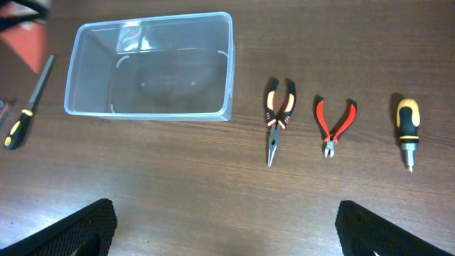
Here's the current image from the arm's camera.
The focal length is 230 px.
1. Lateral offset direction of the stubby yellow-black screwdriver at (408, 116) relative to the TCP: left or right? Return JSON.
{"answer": "right"}
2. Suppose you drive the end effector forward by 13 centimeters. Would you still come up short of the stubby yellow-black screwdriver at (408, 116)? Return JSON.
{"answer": true}
